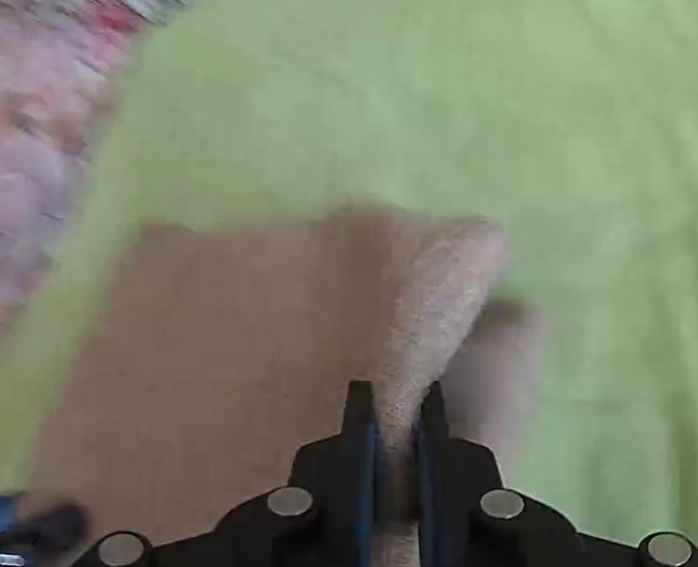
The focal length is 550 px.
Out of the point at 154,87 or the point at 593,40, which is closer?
the point at 593,40

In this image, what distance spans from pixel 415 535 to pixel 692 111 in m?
0.172

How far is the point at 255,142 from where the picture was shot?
0.328 meters

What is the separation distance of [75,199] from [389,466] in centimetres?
53.8

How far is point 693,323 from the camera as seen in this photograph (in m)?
0.140

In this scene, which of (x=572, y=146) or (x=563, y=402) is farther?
(x=572, y=146)

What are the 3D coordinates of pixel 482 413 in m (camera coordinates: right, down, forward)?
(0.035, 0.035, 0.140)

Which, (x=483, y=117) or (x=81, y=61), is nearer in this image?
(x=483, y=117)

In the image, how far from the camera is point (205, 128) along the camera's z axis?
37.4cm

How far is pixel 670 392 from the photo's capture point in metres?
0.135

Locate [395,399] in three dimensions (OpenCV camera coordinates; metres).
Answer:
(0.010, 0.026, 0.122)

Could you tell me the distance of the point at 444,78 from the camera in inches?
9.95

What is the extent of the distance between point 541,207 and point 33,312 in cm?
47.4

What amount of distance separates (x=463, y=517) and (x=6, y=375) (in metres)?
0.498

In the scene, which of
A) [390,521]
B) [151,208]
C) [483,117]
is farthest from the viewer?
[151,208]

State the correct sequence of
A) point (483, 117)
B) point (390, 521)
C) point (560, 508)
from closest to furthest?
point (390, 521)
point (560, 508)
point (483, 117)

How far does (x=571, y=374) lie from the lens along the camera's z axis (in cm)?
15.9

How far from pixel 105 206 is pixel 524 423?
422 millimetres

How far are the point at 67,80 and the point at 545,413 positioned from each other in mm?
589

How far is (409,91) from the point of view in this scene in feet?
0.865

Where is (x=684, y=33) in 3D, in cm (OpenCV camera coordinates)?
(13.5, -10.2, 17.8)

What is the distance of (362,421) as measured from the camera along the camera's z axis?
106mm

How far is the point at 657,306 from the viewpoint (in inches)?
5.90
